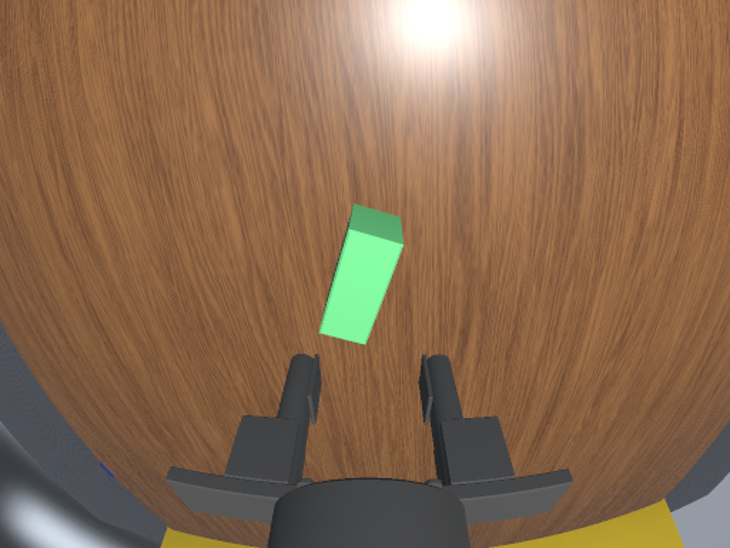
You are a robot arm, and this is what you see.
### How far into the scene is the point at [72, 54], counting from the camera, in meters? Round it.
Around 0.16 m

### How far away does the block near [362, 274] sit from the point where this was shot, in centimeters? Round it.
Around 19 cm

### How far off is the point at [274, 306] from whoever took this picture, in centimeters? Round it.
Around 25 cm

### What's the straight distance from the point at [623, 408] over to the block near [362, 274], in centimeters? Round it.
Around 34 cm

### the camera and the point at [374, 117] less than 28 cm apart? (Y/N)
Y

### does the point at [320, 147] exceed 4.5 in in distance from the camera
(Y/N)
Y

